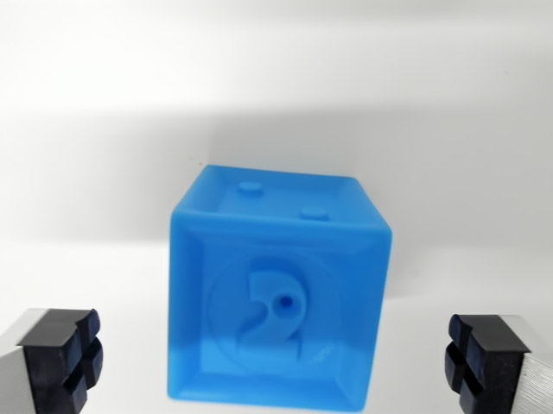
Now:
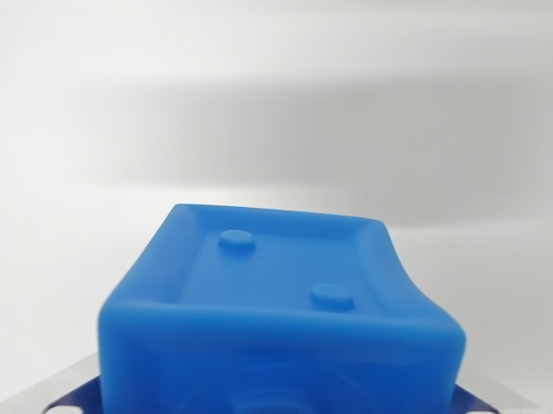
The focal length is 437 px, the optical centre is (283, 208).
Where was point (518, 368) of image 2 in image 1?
out of view
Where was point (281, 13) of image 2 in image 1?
out of view
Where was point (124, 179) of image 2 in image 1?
[83, 212]
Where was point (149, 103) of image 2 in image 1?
[113, 108]
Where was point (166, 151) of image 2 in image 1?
[138, 174]
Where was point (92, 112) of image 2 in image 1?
[35, 122]
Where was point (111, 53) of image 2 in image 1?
[58, 41]
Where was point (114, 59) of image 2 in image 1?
[63, 49]
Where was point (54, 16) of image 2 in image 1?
out of view
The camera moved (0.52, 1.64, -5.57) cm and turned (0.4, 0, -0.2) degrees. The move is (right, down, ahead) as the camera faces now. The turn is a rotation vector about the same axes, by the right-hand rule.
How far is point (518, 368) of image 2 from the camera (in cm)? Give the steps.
In image 1: out of view, so can't triangulate
Depth: about 24.2 cm
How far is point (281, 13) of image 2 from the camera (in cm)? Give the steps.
In image 1: out of view, so can't triangulate
Depth: about 19.2 cm
